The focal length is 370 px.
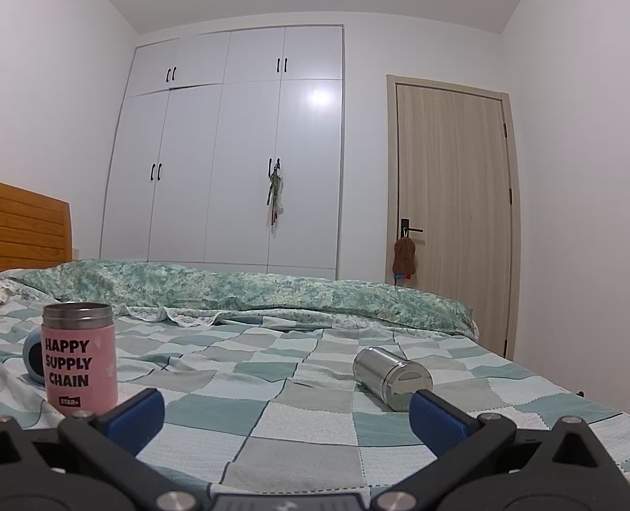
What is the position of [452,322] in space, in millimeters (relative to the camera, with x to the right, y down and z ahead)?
(447, 206, 1145)

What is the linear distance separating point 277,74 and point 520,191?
191.0cm

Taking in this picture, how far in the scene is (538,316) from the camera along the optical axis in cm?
200.9

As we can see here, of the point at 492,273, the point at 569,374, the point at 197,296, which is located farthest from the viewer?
the point at 492,273

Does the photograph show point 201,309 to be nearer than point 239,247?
Yes

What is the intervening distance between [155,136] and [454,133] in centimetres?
215.4

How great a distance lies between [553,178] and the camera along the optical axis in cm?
192.2

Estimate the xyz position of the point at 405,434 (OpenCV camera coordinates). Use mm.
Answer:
(90, 169, 324)

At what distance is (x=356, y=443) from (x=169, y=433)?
0.170 meters

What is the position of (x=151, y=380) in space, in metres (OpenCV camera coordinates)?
(-0.222, 0.167, 0.456)

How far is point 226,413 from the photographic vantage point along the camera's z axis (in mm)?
365

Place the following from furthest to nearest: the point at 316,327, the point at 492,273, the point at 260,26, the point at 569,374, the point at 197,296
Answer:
the point at 260,26 → the point at 492,273 → the point at 569,374 → the point at 197,296 → the point at 316,327

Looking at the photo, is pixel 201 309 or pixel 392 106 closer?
pixel 201 309

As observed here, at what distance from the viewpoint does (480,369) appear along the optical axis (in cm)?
57.3

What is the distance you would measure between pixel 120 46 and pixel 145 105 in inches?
25.51

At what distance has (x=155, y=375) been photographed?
487mm

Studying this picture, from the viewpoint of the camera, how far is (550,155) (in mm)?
1937

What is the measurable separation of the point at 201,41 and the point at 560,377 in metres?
3.432

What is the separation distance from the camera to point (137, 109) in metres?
2.604

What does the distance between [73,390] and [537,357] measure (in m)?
2.359

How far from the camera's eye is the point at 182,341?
75.7 cm

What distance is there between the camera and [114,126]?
8.473ft

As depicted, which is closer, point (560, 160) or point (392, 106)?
point (560, 160)
